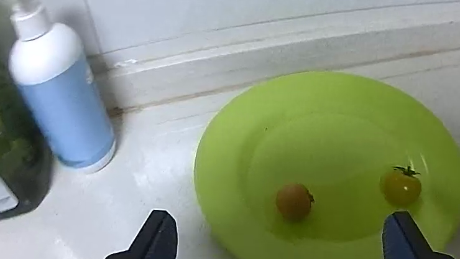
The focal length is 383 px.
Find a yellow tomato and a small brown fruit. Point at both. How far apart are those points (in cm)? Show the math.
Yellow tomato: pixel (401, 186), depth ≈ 27.1 cm
Small brown fruit: pixel (294, 201), depth ≈ 26.7 cm
Offset in the image plane ≈ 8.0 cm
Depth offset = 27.1 - 26.7 = 0.4 cm
Distance = √(offset in the image plane² + depth offset²) = √(8.0² + 0.4²) = 8.0 cm
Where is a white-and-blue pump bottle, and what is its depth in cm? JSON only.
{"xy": [61, 83], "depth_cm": 24.2}
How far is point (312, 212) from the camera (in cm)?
28.3
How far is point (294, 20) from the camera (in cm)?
37.9
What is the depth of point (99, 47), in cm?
33.3
